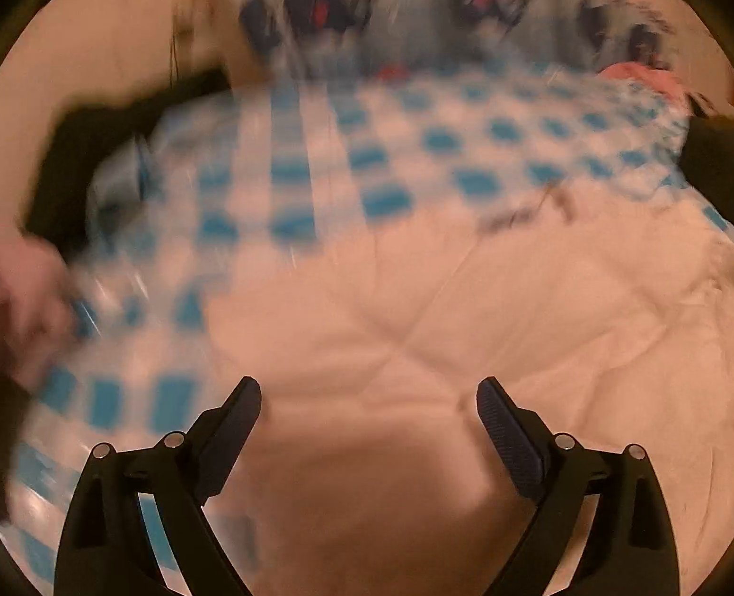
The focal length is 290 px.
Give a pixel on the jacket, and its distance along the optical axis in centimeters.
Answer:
[510, 300], 17.9 centimeters

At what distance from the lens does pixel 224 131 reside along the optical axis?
1.242ft

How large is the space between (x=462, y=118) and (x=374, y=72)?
40.1 centimetres

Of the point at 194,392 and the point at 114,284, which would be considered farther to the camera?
the point at 114,284

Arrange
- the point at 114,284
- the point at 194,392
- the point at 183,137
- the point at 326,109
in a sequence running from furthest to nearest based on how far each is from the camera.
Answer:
the point at 326,109 → the point at 183,137 → the point at 114,284 → the point at 194,392

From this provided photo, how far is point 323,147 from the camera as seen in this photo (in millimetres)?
365

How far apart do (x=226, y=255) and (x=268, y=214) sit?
0.066m

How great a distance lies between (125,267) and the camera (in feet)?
0.842

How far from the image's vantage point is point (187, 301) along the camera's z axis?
0.785ft

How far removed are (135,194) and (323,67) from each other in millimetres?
519

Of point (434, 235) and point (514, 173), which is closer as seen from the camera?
point (434, 235)

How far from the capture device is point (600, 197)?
9.35 inches

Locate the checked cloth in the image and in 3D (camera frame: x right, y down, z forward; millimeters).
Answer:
(320, 149), at (-64, -206, 363)

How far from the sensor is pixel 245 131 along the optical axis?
38.2 cm

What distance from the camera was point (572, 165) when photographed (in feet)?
0.918

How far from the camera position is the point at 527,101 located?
358 mm

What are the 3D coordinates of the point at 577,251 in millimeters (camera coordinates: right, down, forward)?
(183, -41, 204)

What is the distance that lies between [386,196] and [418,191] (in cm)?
3.4

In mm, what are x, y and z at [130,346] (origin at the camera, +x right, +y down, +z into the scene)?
(-225, 45, 207)
